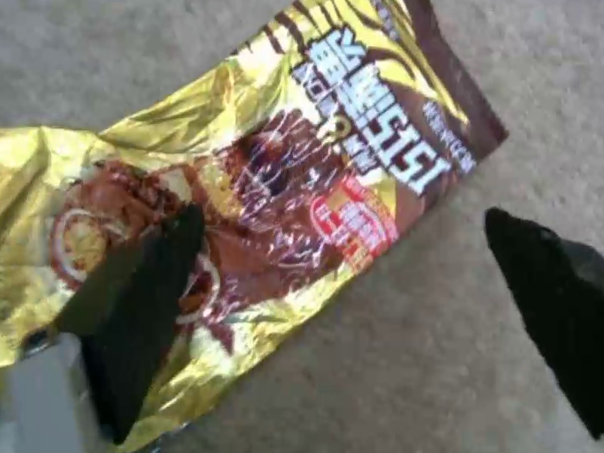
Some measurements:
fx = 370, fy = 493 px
* **point (163, 275) camera distance (inches):** 3.9
* **distance from camera to point (127, 350) (inches):** 3.2
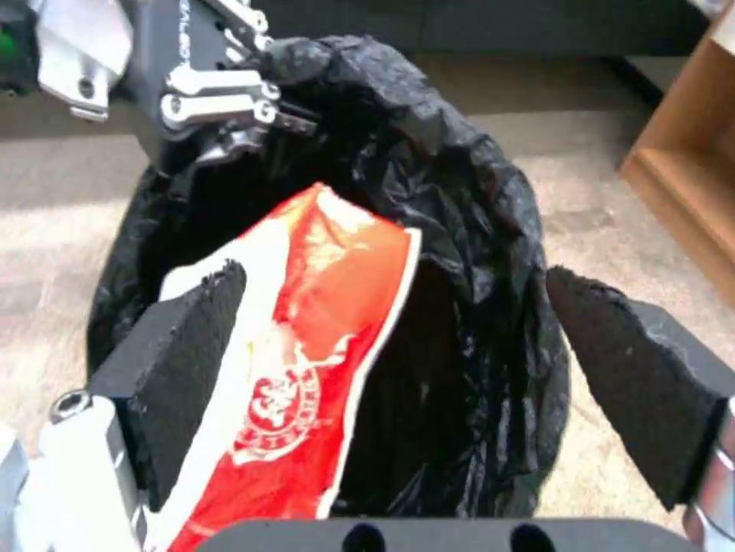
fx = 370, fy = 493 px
* **point (58, 215) camera distance (inches):** 23.3
* **distance from camera to point (620, 469) (inches):** 21.5
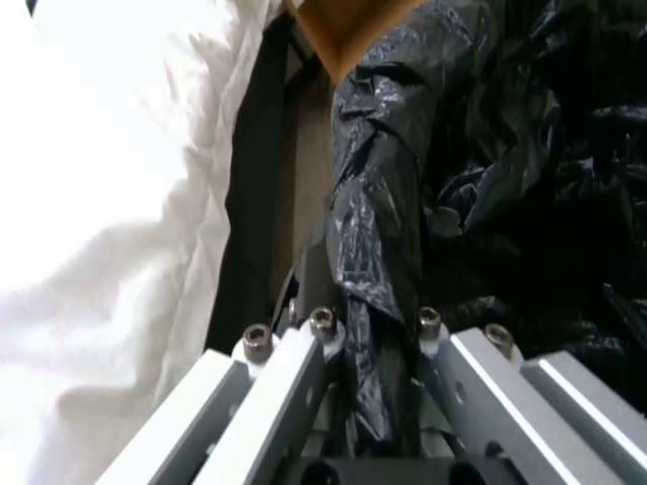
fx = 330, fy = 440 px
* **point (15, 217) camera distance (inches):** 9.3
* **distance from camera to point (202, 327) (inches):** 13.9
